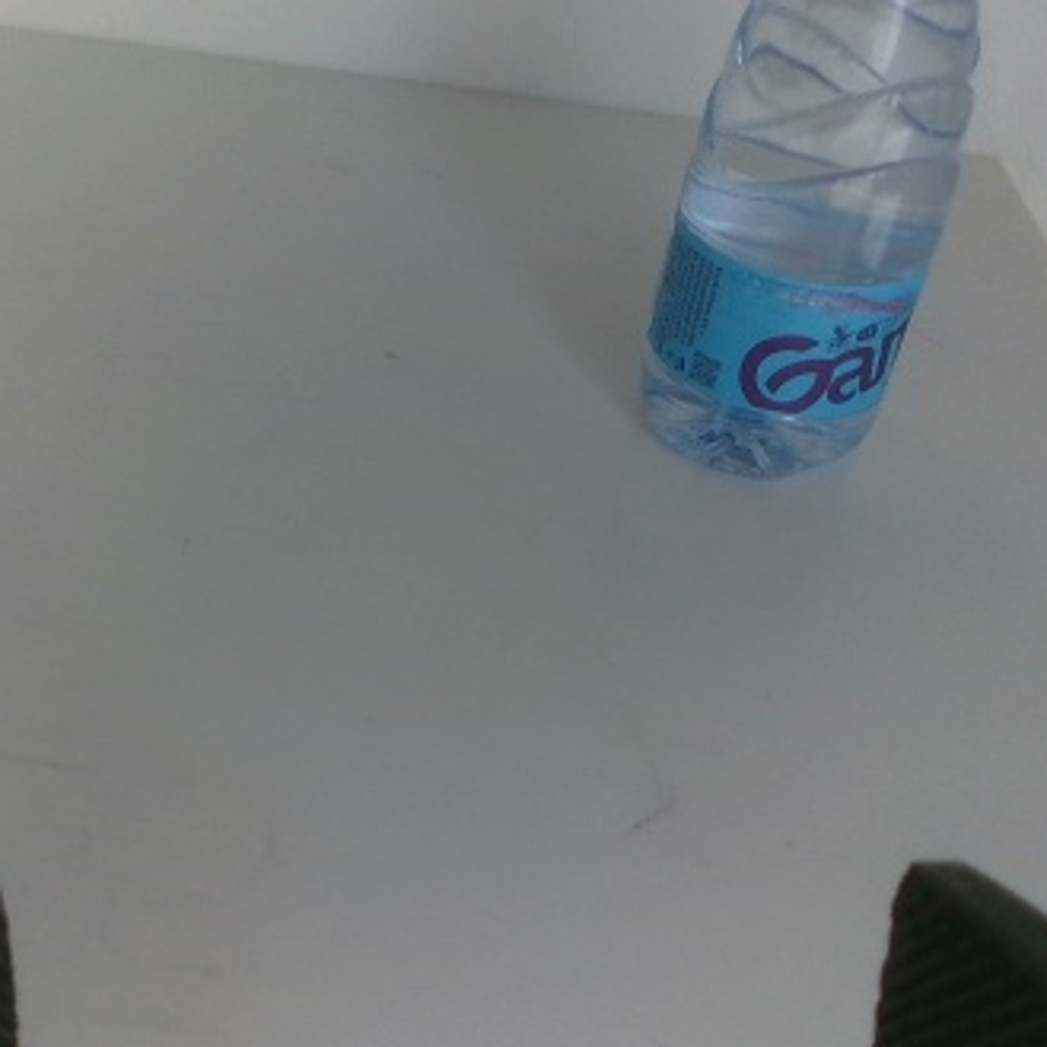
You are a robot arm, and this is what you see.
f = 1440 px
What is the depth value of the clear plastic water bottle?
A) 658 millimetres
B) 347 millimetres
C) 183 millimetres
B)

